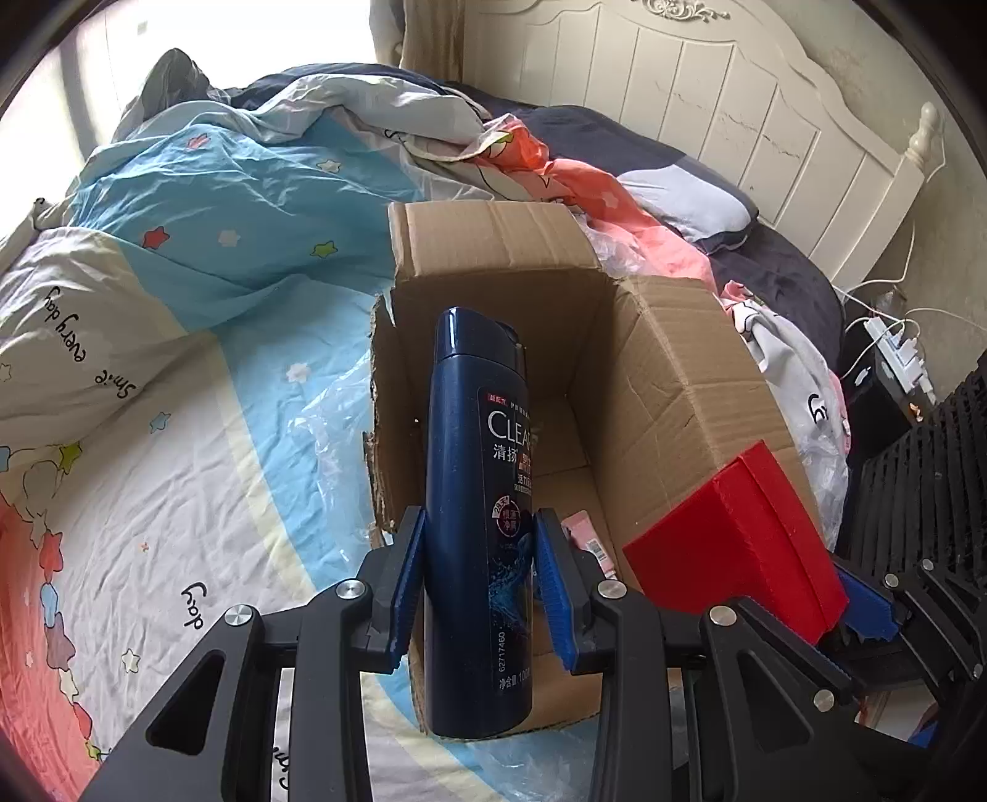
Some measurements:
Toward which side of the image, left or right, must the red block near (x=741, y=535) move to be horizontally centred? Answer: Left.
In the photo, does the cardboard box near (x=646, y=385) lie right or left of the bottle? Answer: Right.
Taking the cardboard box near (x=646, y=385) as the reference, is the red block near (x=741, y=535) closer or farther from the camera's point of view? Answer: Closer.
